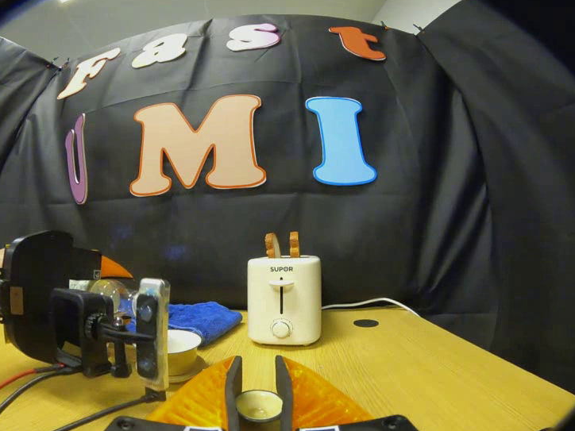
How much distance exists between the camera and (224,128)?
65.1 cm

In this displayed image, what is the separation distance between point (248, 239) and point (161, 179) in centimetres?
30.8

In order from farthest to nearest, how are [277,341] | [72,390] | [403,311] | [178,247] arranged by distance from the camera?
[178,247], [403,311], [277,341], [72,390]

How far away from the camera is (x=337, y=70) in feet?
2.297

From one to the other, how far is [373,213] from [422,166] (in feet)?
0.730

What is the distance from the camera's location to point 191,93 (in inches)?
26.41

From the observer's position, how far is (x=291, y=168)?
2.139 feet

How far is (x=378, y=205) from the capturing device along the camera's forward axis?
0.630m

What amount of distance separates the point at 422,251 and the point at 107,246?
3.037 ft

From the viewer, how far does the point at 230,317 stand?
481 mm

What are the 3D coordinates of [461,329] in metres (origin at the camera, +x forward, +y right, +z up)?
(0.538, 0.521, -0.342)

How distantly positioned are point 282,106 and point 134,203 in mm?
527

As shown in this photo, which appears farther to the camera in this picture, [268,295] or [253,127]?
[253,127]

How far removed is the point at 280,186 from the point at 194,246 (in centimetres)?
29.2

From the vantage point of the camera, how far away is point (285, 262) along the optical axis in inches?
15.79

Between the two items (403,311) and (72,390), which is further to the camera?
(403,311)

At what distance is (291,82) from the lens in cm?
68.6

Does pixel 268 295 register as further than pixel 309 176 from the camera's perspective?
No

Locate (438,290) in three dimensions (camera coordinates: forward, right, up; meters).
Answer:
(0.598, 0.434, -0.219)

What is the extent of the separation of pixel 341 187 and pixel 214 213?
337 millimetres

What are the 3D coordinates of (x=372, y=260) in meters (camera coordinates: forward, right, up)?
(0.621, 0.222, -0.127)

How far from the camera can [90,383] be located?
0.176 m

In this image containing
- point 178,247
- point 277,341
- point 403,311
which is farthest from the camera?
point 178,247
